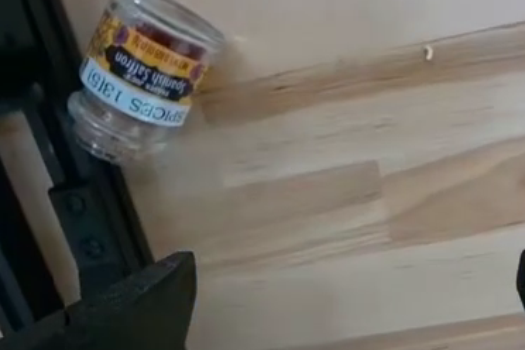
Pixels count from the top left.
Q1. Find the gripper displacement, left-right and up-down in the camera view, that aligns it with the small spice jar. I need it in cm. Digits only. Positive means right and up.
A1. (-6.4, 4.9)

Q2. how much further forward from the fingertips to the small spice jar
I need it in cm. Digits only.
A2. 6.0

